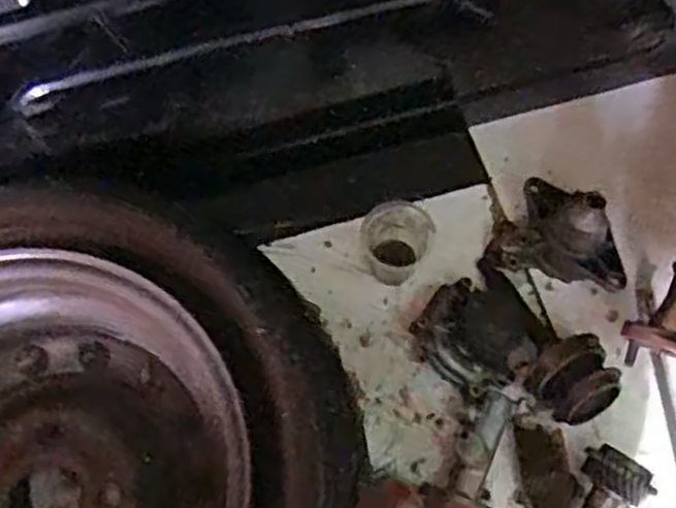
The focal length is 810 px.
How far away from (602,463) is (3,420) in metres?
0.537

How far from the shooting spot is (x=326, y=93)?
0.829 m

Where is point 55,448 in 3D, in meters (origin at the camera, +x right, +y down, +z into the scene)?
(-0.250, 0.172, 0.720)

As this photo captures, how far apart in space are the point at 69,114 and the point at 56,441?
0.946 ft

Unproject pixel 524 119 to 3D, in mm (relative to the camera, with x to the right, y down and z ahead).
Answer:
(208, -150, 898)

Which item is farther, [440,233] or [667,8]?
[440,233]

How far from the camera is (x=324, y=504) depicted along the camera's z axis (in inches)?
23.87

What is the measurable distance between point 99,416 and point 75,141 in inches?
9.66

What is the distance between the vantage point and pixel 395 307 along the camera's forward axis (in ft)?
2.710

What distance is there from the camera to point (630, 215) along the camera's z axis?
2.771 ft

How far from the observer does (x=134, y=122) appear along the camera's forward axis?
2.382ft

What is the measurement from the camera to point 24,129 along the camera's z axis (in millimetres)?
678

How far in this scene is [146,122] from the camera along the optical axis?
735mm

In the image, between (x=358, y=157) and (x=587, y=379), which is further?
(x=358, y=157)

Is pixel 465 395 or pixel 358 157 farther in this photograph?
pixel 358 157

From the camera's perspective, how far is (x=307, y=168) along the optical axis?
850 millimetres

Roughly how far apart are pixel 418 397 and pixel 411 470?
7.1 centimetres

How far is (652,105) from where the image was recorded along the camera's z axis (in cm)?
87.0

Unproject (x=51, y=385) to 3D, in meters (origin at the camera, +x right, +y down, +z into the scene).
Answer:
(-0.261, 0.120, 0.739)

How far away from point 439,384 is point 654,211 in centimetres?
29.5

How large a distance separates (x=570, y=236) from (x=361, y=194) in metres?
0.226
